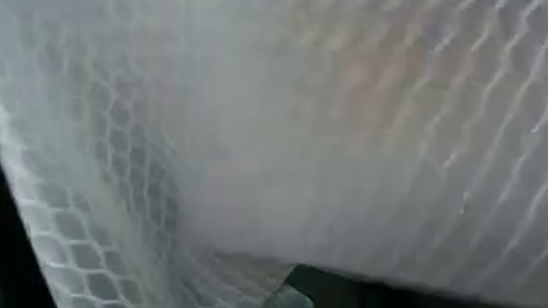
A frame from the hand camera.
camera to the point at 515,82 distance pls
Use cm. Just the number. 7.0
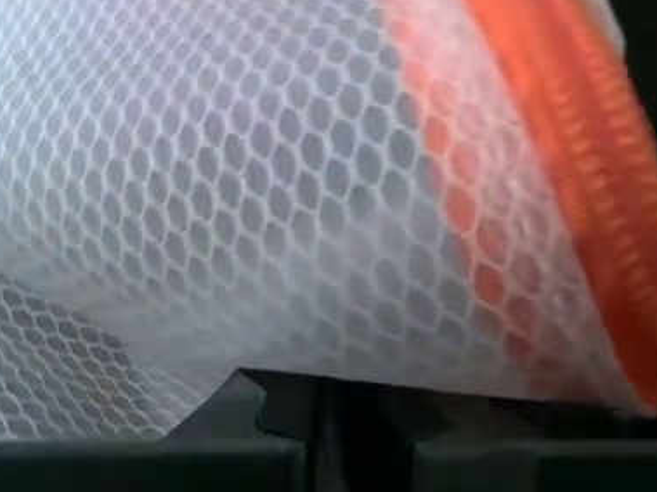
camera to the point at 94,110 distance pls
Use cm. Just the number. 8.1
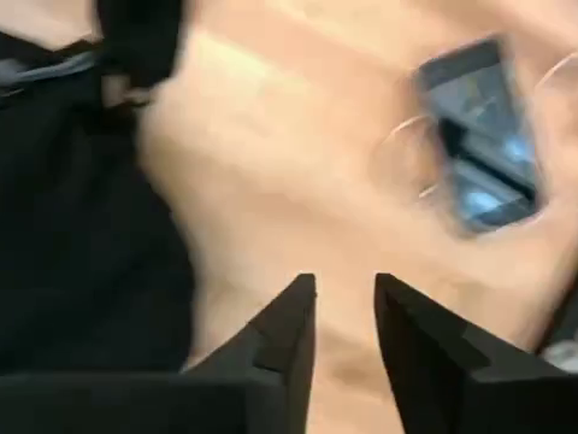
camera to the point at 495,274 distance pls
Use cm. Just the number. 33.9
